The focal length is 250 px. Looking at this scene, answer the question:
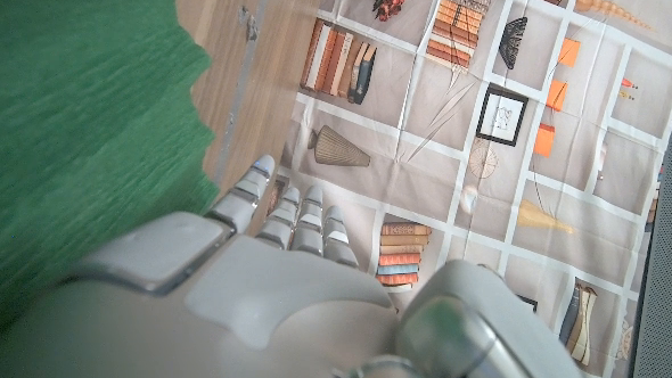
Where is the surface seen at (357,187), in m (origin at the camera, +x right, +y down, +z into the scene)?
(0.045, -0.003, 0.534)

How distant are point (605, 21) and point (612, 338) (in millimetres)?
666

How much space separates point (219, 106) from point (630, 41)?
0.878m

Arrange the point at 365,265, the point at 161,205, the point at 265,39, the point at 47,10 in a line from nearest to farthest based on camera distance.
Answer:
the point at 47,10 → the point at 161,205 → the point at 265,39 → the point at 365,265

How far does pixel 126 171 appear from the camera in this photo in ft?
0.432

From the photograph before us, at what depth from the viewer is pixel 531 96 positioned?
554 millimetres

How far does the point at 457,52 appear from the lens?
0.548m

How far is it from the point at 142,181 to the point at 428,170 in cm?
50.6

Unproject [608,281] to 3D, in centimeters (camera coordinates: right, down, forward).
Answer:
(62.0, 19.5, 55.9)

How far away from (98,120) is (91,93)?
1.0cm

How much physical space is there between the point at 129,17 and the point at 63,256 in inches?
3.85

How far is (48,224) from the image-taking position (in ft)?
0.329

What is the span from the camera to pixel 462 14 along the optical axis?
55.0cm

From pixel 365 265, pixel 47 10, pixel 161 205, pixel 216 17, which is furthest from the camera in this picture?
pixel 365 265

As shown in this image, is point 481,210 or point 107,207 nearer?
point 107,207

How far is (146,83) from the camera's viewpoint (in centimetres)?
12.0

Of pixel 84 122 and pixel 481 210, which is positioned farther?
pixel 481 210

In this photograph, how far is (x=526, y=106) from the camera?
0.553 m

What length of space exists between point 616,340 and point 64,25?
3.112 feet

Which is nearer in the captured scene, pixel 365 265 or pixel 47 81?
pixel 47 81

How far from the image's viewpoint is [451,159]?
0.544 m

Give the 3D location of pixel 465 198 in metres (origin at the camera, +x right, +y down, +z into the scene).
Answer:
(0.282, 0.020, 0.545)

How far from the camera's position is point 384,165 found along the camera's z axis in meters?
0.538
